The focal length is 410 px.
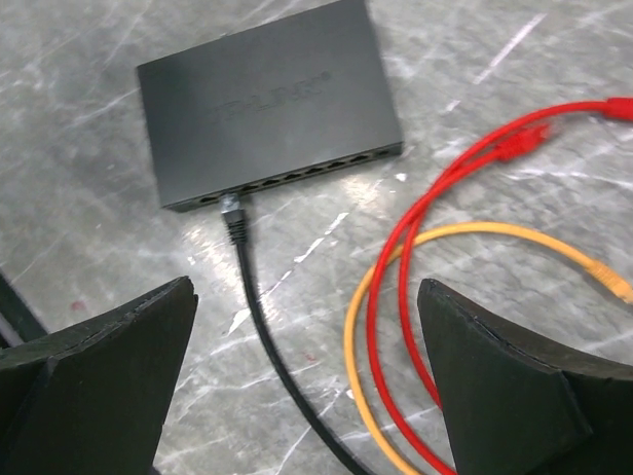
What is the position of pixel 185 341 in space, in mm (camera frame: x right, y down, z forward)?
(-45, 36, 139)

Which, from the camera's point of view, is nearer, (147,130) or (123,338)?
(123,338)

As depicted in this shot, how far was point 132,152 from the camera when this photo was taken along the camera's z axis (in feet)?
0.97

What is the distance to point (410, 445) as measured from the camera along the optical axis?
0.25 meters

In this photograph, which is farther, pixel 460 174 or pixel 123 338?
pixel 460 174

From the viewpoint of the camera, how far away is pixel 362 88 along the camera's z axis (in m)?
0.24

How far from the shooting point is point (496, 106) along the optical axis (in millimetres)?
256

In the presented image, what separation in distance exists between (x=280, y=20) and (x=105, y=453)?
0.827 feet

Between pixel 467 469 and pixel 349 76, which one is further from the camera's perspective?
pixel 349 76

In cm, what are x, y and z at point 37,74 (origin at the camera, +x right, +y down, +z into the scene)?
(-21.8, -12.7, 31.4)

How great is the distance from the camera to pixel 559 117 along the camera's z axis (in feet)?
0.82

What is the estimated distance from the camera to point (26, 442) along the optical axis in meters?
0.07

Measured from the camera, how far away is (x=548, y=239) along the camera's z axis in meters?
0.23

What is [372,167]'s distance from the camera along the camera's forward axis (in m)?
0.27

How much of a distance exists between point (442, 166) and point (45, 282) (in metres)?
0.29

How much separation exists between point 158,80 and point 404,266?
20.0 cm

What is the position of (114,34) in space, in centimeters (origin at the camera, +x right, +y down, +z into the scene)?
(-15.4, -15.4, 30.6)

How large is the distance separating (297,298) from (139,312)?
16.5cm

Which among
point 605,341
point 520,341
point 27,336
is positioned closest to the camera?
point 520,341

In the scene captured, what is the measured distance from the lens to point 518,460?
73mm

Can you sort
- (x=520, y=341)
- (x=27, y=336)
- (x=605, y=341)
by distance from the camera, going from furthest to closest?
1. (x=27, y=336)
2. (x=605, y=341)
3. (x=520, y=341)

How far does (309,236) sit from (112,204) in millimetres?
148

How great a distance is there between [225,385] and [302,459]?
0.225 feet
